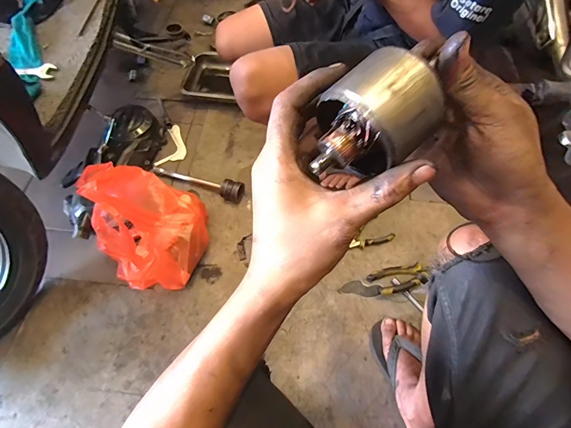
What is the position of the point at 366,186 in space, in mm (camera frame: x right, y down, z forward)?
(47, -16, 192)

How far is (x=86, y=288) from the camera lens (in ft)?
2.544

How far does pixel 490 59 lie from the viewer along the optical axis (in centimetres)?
114.3

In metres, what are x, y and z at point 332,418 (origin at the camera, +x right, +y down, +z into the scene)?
(0.094, 0.413, 0.671)

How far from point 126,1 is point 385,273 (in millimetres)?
1147

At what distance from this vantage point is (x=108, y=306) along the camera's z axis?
0.763m

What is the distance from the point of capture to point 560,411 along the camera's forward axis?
1.101 ft

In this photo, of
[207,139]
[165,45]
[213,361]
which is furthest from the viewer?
[165,45]

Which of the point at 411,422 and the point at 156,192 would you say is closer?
the point at 411,422

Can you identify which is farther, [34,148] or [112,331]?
[112,331]

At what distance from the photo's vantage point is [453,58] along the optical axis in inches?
7.73

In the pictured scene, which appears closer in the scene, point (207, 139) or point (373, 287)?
point (373, 287)

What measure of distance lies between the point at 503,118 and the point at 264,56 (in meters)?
0.528

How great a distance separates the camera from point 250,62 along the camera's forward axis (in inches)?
25.25

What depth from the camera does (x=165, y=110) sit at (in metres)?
1.073

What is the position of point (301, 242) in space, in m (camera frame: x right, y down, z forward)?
(0.009, 0.018, 0.203)

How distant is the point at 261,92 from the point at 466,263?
0.472m

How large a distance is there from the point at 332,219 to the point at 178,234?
0.609 meters

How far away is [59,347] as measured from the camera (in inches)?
28.91

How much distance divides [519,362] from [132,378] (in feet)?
2.288

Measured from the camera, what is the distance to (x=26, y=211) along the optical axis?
65.6cm

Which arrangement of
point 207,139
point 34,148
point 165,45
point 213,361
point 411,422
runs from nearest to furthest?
point 213,361
point 411,422
point 34,148
point 207,139
point 165,45

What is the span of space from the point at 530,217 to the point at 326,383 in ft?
1.944
